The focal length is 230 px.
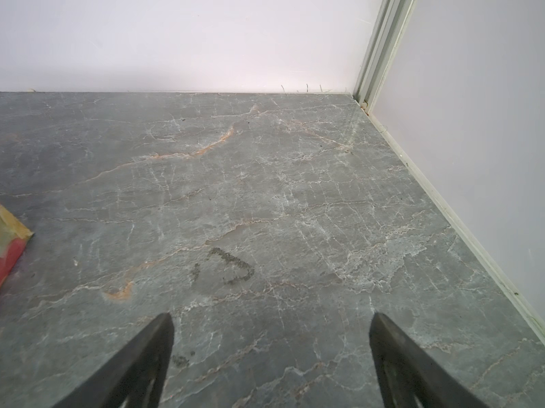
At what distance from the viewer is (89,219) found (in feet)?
0.677

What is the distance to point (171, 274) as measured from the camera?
182mm

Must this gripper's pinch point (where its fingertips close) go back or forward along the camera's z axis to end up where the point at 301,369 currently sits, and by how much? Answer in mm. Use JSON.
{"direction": "forward", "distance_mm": 56}

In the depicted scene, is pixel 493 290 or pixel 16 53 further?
pixel 16 53

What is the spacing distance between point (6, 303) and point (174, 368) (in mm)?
128

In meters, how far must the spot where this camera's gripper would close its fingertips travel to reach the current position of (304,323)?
0.084

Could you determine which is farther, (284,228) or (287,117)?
(287,117)

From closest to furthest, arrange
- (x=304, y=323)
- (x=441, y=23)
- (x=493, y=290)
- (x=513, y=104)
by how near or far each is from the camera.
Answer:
(x=304, y=323)
(x=493, y=290)
(x=513, y=104)
(x=441, y=23)

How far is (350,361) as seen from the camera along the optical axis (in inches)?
6.20

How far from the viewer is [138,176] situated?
0.244 metres

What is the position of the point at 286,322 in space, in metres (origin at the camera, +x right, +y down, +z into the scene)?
(0.010, 0.080, 0.169)

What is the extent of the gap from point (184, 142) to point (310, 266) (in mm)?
209

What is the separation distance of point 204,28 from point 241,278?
14.00 inches

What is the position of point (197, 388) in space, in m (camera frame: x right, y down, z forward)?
(-0.045, 0.104, 0.141)

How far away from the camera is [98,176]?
0.239m

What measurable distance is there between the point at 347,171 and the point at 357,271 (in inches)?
4.79

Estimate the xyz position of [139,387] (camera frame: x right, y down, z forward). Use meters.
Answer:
(-0.045, 0.058, 0.079)

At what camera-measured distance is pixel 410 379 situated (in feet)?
0.235

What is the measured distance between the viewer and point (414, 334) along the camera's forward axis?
172 mm

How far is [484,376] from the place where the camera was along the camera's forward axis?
0.159 metres

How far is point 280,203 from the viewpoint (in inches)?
9.36

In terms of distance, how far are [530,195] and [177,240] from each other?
33.5 cm

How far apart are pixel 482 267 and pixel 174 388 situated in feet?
0.862

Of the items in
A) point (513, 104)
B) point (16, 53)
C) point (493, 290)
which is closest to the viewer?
point (493, 290)

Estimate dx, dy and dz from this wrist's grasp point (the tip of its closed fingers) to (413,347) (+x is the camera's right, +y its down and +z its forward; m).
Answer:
(0.047, -0.004, -0.021)

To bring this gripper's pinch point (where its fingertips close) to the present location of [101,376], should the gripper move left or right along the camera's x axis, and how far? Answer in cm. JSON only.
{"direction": "left", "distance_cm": 4.4}
